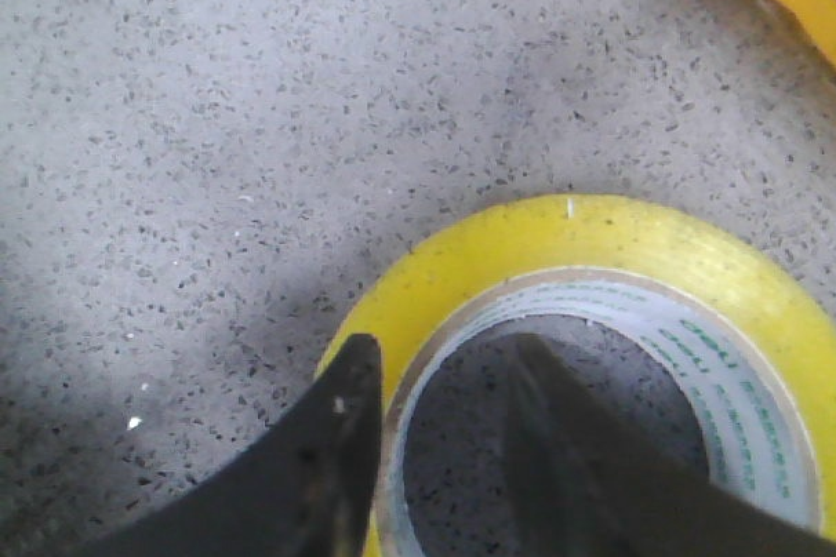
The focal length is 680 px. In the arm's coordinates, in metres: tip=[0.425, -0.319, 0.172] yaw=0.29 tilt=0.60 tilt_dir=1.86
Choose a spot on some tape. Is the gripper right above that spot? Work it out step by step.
Tape: at (787, 404)
Where the gripper would land: (434, 411)
Offset right in the picture ~ 0.066 m
Offset up in the picture ~ 0.003 m
Picture right, in the arm's axes = (cos(yaw), sin(yaw)) = (cos(0.29), sin(0.29)) = (0.958, 0.286)
Picture up, in the arm's axes = (-sin(yaw), cos(yaw)) = (-0.286, 0.958)
Move = offset right * picture right + offset up * picture up = 0.066 * (0.958, 0.286) + 0.003 * (-0.286, 0.958) = (0.062, 0.022) m
New position = tip + move = (0.425, -0.319) + (0.062, 0.022) = (0.487, -0.297) m
Distance to move = sqrt(0.062**2 + 0.022**2) = 0.066 m
Lined up (within 0.02 m)? 0.066 >= 0.02, so no
